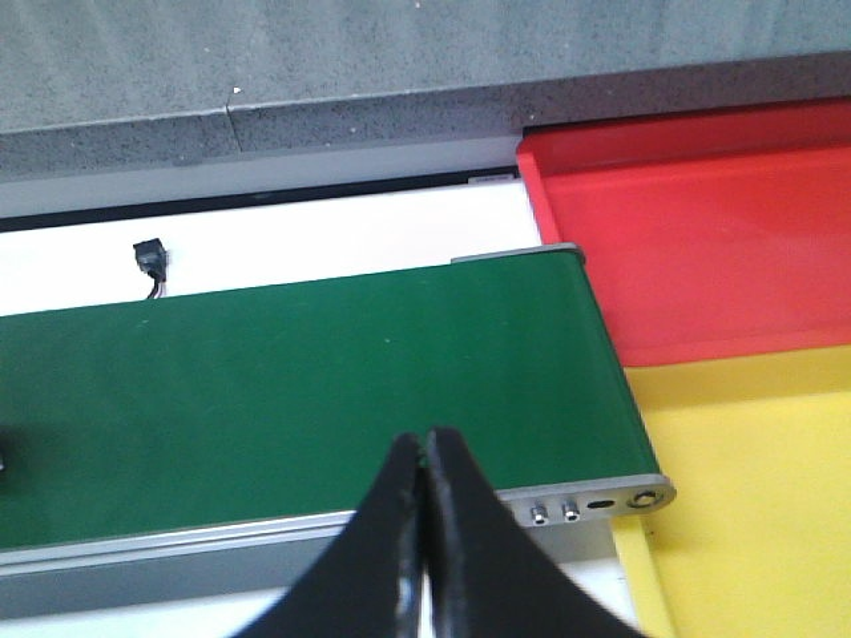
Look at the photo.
sideways offset of the red tray at column 710, row 218 from fingertips: 21.2 cm right
the red tray at column 710, row 218 forward separation from the fingertips along the approach axis: 39.2 cm
the yellow tray at column 749, row 431 lateral position vs fingertips: 17.8 cm right
gripper advance needed to reach the yellow tray at column 749, row 431: 22.3 cm
